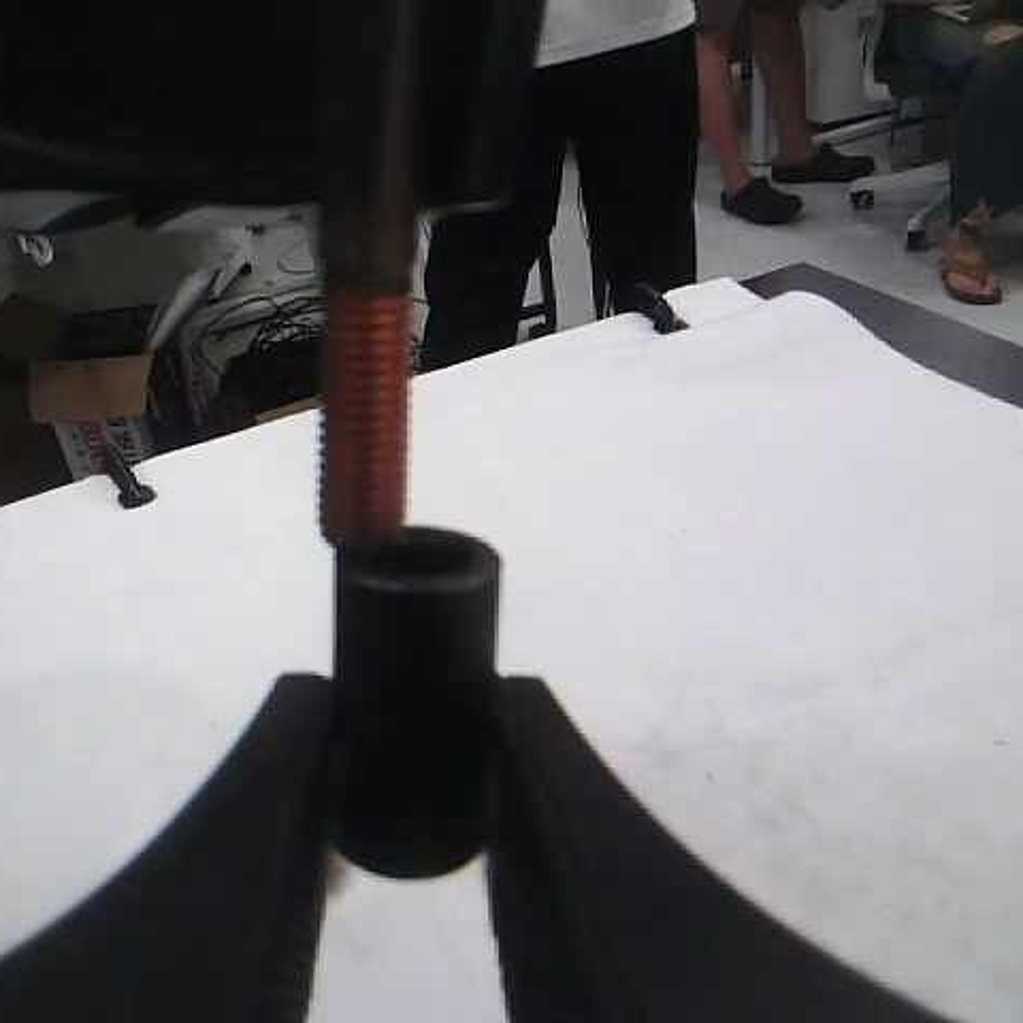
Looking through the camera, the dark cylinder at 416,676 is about 10.6 centimeters away.
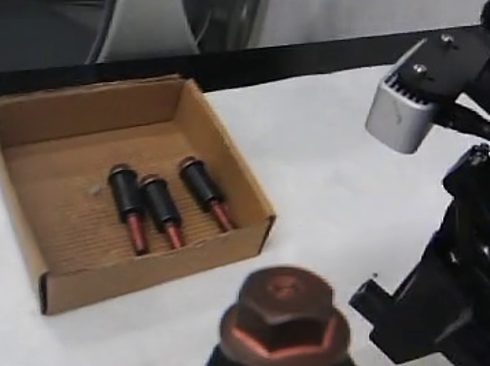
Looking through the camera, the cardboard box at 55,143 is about 50.6 centimeters away.
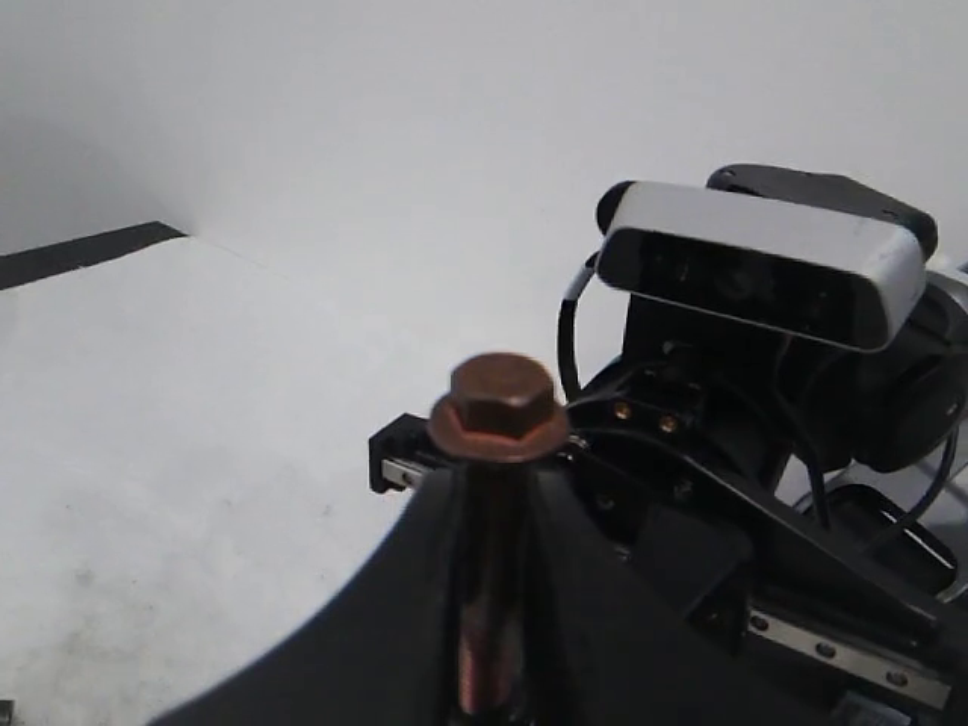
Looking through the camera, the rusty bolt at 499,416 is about 9.8 centimeters away.
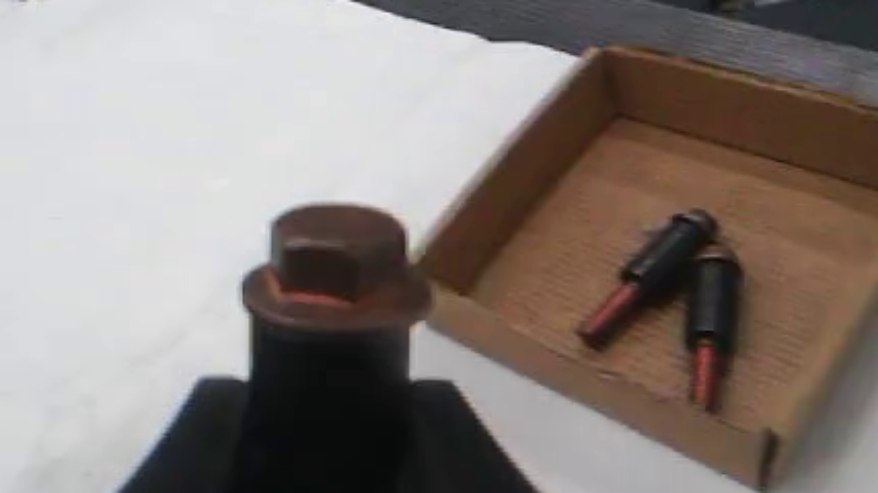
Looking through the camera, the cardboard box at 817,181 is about 43.2 centimeters away.
